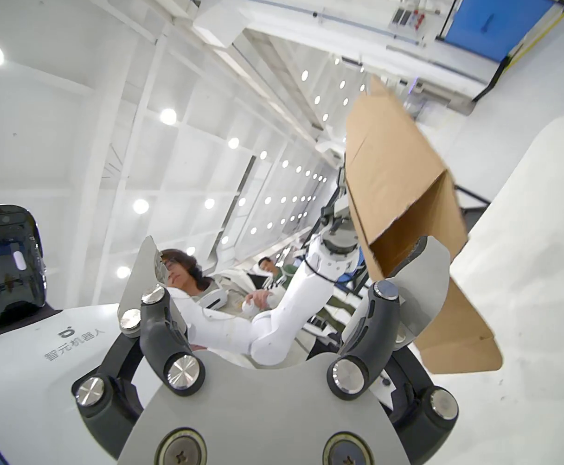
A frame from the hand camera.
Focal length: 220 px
the depth at the point at (295, 218)? Roughly 20.7 feet
What's the depth to the point at (320, 284)? Roughly 1.5 feet
For the log: distance between the point at (295, 218) and the point at (320, 284)? Roughly 19.3 feet
